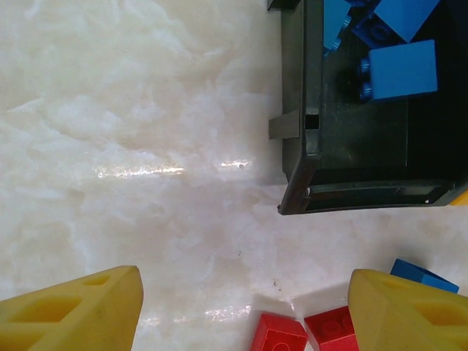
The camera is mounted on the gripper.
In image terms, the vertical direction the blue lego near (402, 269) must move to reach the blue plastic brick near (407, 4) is up.
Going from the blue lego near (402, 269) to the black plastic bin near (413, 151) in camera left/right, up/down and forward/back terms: 0.005 metres right, 0.092 metres up and 0.006 metres back.
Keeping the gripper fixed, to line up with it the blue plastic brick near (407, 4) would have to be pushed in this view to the left.
